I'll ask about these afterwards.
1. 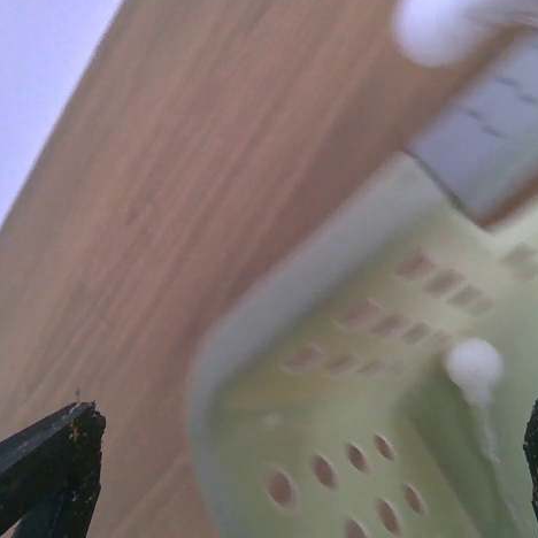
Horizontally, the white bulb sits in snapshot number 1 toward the right.
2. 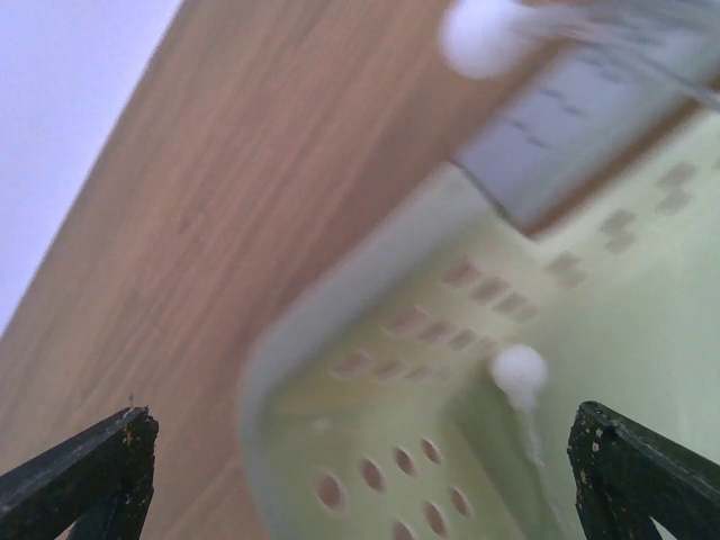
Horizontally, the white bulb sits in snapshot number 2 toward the right.
